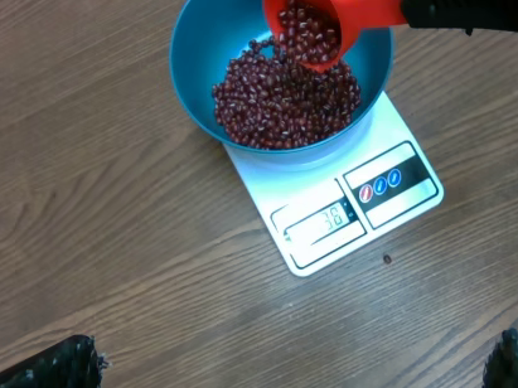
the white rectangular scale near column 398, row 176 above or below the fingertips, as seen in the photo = above
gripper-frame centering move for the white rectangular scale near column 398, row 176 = right 88mm, down 56mm
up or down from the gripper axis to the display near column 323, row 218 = down
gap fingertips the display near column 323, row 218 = 267mm
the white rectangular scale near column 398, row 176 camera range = 362mm
